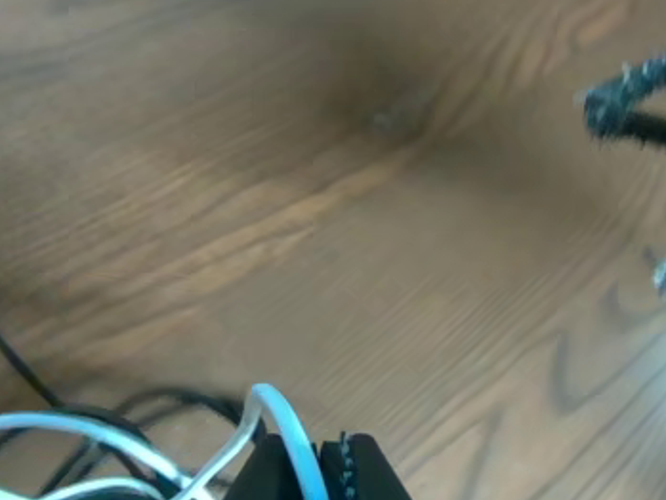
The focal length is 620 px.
1. The spot at (304,153) is it farther from camera than the spot at (33,140)?
yes
2. What distance is the spot at (653,476) from the camera at?
That's 46.8 centimetres.
3. Work out which of the spot at (378,90) and the spot at (31,491) is closer to the camera.
The spot at (31,491) is nearer the lens.
4. depth from camera for the spot at (258,149)
The camera is 45.8 centimetres from the spot at (258,149).
5. Where along the depth axis is the spot at (233,21), counting from the camera?
I'd say 49.4 centimetres.
